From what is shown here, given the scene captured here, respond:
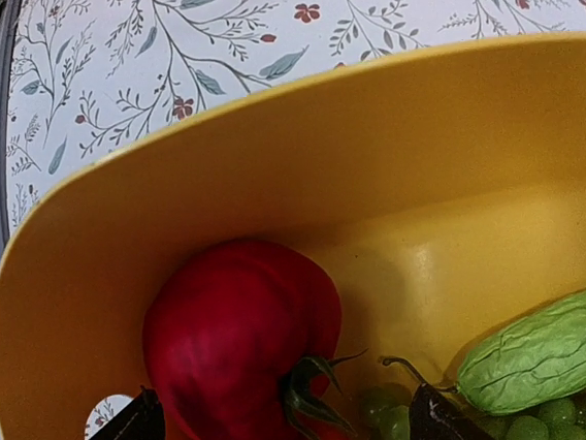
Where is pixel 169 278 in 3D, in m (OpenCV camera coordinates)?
(-0.043, 0.020, 0.116)

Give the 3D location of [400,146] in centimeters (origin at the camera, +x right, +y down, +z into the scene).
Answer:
(2.7, -1.8, 8.3)

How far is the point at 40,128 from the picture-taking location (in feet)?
0.75

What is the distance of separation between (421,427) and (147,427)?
0.247ft

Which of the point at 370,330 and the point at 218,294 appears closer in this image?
the point at 218,294

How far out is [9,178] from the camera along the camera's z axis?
23.0 centimetres

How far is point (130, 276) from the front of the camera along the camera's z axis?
0.342 ft

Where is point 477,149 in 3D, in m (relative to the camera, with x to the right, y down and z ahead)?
(0.054, -0.021, 0.092)

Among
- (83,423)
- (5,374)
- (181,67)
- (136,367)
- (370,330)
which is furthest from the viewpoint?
(181,67)

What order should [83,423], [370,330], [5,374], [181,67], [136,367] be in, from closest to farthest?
[5,374]
[83,423]
[136,367]
[370,330]
[181,67]

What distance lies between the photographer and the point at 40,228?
6.9 cm

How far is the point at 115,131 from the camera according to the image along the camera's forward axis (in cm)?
20.7

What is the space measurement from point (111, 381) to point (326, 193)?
99mm

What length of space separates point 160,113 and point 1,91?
0.779 feet

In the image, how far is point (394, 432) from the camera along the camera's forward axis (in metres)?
0.12

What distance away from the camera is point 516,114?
0.07 m

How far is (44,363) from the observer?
8.0 centimetres

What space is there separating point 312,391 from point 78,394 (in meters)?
0.08

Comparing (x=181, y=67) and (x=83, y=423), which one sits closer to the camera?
(x=83, y=423)

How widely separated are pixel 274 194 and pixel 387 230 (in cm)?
7.7

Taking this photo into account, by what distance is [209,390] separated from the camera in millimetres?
93

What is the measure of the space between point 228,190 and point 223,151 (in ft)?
0.07

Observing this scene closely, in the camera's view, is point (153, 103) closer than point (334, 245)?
No
